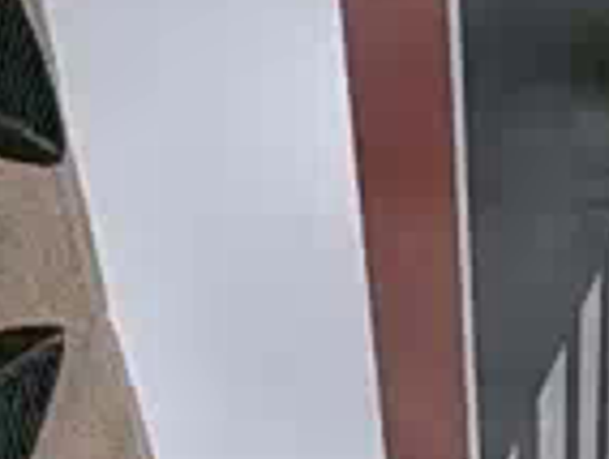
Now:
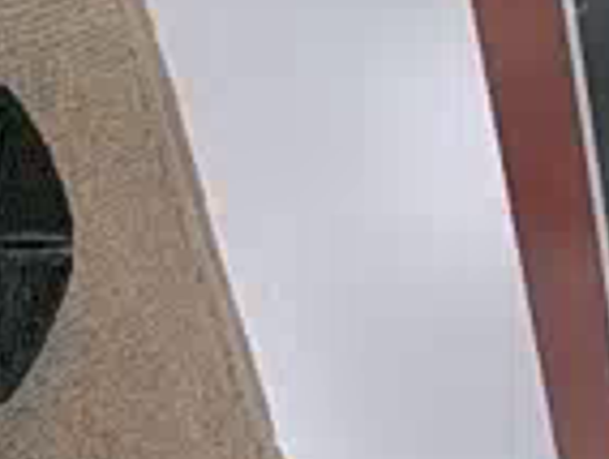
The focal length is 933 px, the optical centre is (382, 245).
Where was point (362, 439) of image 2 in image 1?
[192, 339]
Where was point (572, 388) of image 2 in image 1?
[419, 347]
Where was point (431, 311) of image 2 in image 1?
[268, 231]
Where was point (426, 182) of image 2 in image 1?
[275, 112]
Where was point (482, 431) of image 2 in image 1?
[308, 348]
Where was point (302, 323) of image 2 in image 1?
[144, 225]
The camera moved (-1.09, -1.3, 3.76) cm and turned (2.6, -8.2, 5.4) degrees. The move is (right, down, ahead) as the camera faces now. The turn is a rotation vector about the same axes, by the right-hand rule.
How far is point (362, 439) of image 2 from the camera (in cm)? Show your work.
Match in image 1: (192, 339)
Lens distortion: small
Corrected for the turn = (192, 339) rotated by (-2.6, 8.2, -5.4) degrees = (339, 391)
Shift in y = 391 − 439 = -48 px
Pixels from centre = 391 − 245 = 146 px
Depth = (focal length × move down − pixels from centre × move ahead) / shift = (933 × (-1.3) − 146 × 3.76) / (-48) = (-1212.9 − 548.96) / (-48) = -1761.86 / (-48) = 36.7 cm
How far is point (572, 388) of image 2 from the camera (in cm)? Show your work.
Match in image 1: (419, 347)
Lens distortion: small
Corrected for the turn = (419, 347) rotated by (-2.6, 8.2, -5.4) degrees = (567, 382)
Shift in y = 382 − 388 = -6 px, too small to triangulate
Depth ≈ 310.0 cm
